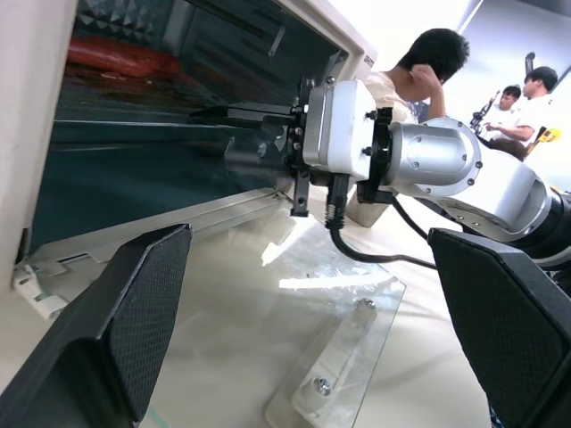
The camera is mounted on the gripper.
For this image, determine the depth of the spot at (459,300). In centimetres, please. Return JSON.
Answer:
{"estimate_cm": 8.5}
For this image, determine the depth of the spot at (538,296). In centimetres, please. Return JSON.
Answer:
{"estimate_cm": 6.4}
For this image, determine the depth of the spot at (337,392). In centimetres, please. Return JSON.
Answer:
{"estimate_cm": 22.3}
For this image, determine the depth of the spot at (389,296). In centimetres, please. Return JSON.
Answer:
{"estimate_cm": 35.6}
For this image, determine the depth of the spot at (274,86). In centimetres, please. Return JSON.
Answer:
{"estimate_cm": 37.5}
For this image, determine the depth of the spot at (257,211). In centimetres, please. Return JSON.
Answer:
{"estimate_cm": 34.0}
